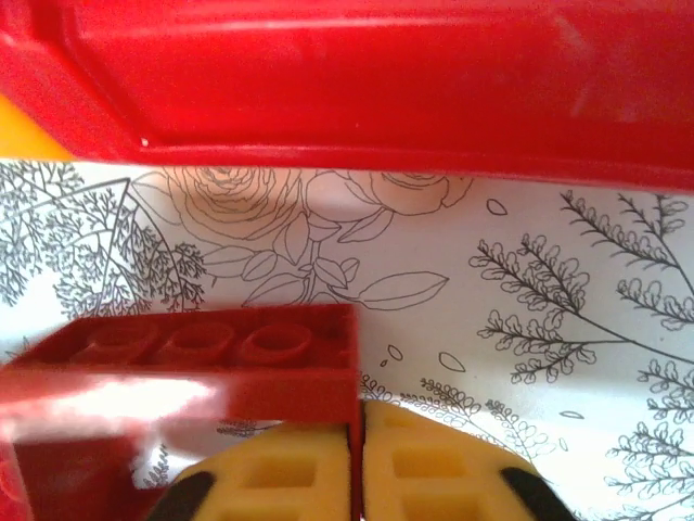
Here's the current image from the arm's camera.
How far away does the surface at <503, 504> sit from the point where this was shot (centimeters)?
Approximately 5.4 cm
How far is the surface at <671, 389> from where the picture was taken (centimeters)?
Approximately 8.9 cm
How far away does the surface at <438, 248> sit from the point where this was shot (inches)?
Approximately 3.6 in
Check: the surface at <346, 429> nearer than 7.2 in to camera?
Yes
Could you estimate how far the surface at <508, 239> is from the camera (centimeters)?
Approximately 8.9 cm
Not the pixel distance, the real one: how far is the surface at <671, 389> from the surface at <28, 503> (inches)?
Approximately 5.2 in
